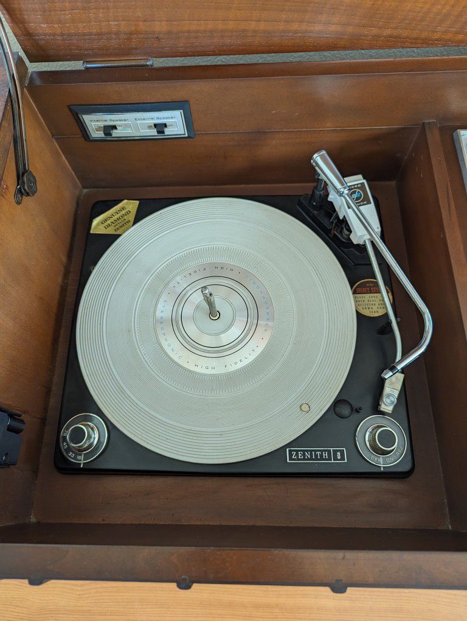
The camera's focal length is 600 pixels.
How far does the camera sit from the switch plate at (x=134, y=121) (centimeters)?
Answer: About 62.0 cm
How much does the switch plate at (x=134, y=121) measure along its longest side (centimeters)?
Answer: About 11.9 cm
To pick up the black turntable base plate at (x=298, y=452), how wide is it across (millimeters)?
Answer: About 324 mm
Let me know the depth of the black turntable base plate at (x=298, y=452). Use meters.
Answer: About 0.562 m
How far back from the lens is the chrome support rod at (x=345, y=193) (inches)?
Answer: About 22.5 in
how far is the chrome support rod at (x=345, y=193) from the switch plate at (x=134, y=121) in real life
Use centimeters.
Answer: About 23.0 cm
